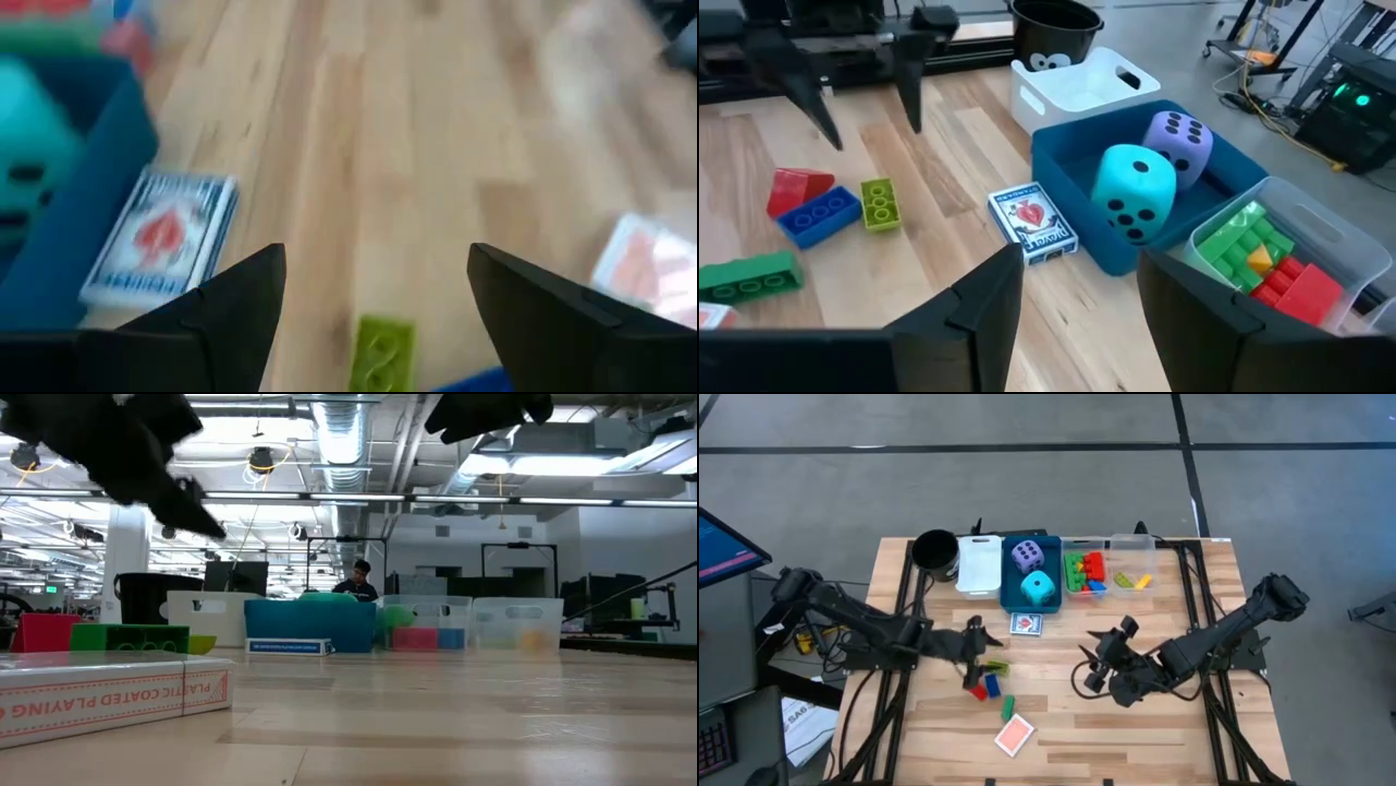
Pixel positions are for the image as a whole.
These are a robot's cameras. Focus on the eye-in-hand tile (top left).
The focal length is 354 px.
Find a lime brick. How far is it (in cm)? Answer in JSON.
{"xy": [380, 350], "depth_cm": 19.7}
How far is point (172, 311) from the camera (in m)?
0.06
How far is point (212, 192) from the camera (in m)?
0.24
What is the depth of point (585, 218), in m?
0.26
